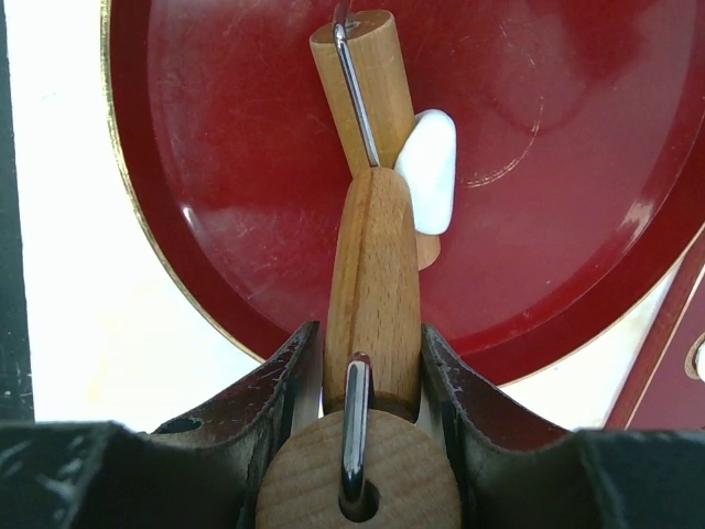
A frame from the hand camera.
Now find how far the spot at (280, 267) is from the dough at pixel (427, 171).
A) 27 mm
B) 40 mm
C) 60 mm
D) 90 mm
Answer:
D
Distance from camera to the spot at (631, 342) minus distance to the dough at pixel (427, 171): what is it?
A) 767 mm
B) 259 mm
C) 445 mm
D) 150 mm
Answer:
D
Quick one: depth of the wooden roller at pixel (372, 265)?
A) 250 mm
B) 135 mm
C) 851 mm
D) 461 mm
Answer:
B
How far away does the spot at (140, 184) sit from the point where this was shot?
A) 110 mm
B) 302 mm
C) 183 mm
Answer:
C
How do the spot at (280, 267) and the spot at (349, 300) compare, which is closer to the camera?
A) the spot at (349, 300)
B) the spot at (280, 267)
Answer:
A
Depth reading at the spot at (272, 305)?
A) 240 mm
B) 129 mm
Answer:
A
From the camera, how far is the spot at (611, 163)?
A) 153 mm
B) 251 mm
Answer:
B
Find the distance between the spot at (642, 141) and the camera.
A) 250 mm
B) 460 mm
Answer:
A
